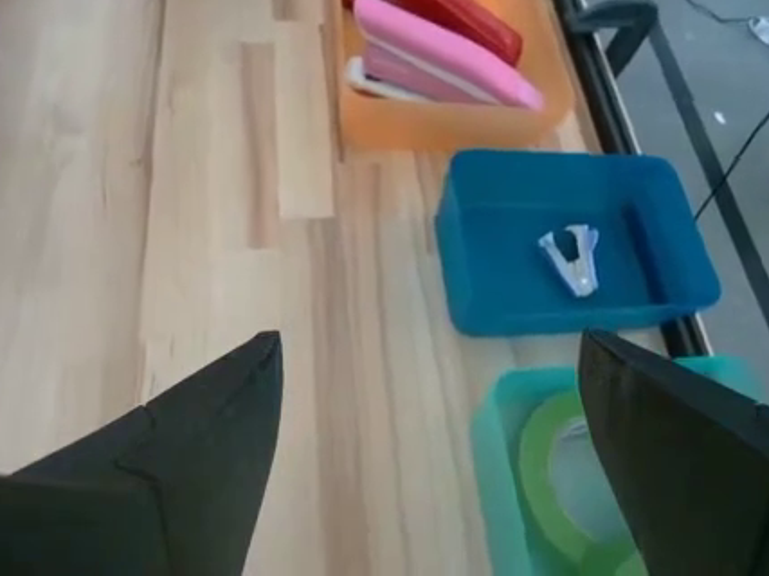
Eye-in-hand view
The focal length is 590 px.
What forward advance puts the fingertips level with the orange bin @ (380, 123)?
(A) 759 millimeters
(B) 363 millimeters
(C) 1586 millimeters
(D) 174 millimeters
B

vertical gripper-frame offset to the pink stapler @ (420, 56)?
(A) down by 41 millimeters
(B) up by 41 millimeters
B

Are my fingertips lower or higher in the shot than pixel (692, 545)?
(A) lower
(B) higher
B

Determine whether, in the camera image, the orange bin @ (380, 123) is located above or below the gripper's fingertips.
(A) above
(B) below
A

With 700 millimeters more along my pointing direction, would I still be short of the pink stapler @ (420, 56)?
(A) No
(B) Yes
A

